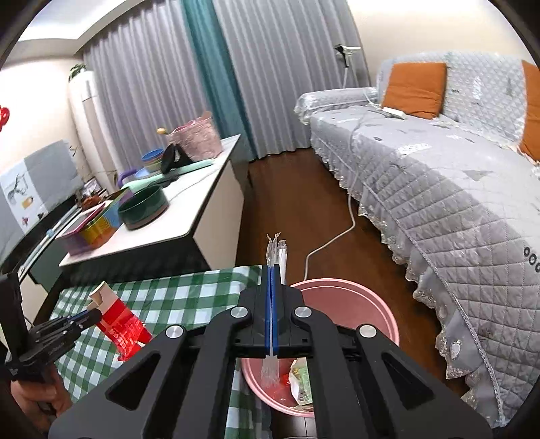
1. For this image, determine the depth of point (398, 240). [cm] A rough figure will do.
About 55 cm
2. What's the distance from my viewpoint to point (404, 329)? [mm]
About 447 mm
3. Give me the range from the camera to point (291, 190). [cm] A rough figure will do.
About 136 cm
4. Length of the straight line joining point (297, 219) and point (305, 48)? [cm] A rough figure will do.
About 178 cm
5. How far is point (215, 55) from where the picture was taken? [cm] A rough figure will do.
About 146 cm
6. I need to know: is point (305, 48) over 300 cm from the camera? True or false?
False
